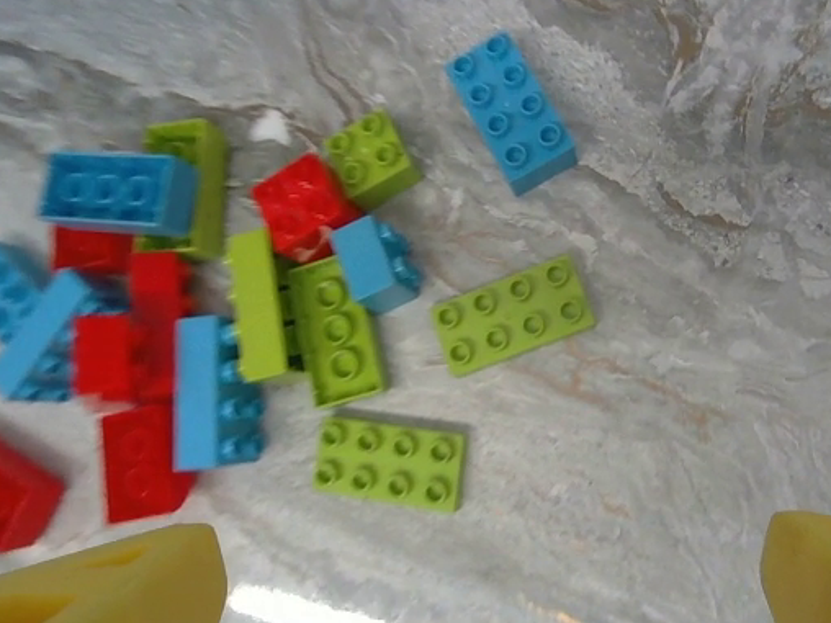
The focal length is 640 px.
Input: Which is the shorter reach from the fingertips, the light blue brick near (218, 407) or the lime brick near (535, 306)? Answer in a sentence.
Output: The lime brick — that one's closer.
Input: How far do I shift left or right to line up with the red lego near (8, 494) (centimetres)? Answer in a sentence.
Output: It comes to 21.9 cm to the left.
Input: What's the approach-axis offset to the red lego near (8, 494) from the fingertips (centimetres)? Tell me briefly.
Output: 15.8 cm forward.
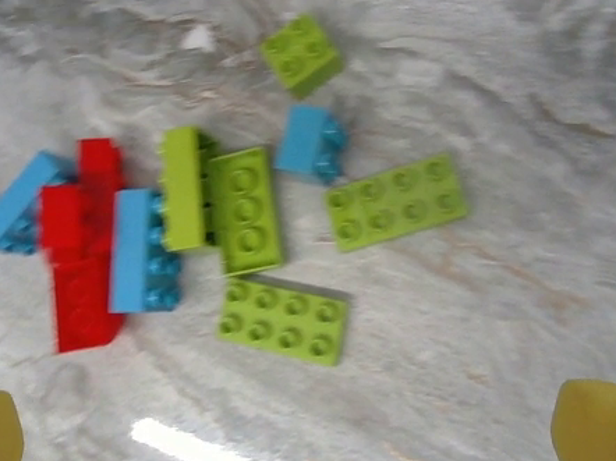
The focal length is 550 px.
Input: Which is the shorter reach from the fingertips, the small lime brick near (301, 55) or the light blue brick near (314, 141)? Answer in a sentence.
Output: The light blue brick — that one's closer.
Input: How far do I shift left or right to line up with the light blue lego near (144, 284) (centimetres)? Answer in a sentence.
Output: It comes to 6.9 cm to the left.
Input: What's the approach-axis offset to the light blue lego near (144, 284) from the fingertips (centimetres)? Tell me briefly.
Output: 16.2 cm forward.
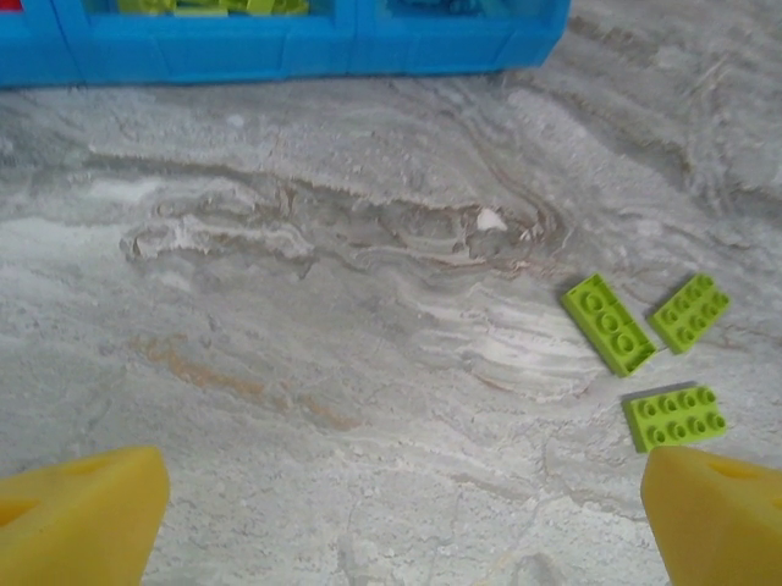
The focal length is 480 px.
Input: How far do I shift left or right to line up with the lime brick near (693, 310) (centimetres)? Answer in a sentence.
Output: It comes to 20.3 cm to the right.
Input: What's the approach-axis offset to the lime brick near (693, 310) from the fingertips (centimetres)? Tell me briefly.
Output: 22.8 cm forward.
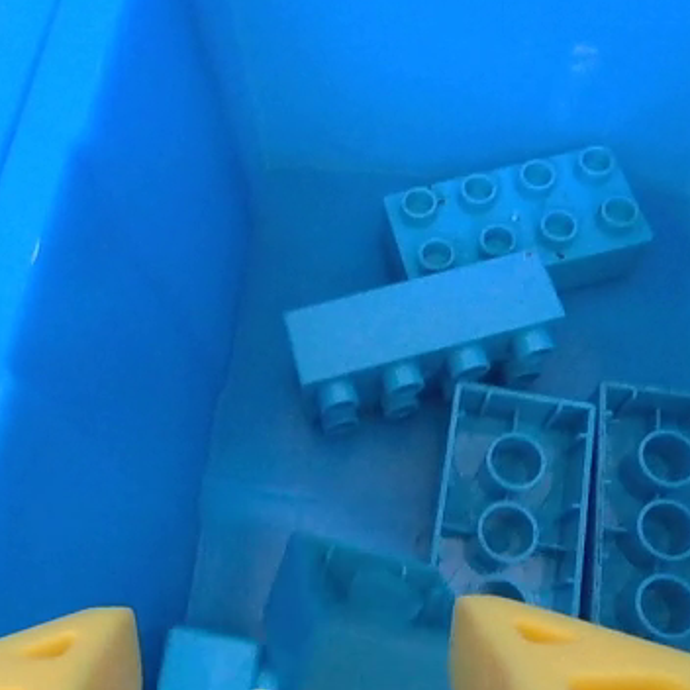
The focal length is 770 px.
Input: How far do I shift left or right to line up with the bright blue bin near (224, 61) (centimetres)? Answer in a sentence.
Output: It comes to 1.5 cm to the left.
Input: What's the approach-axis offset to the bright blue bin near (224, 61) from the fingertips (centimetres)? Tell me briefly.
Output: 12.0 cm forward.
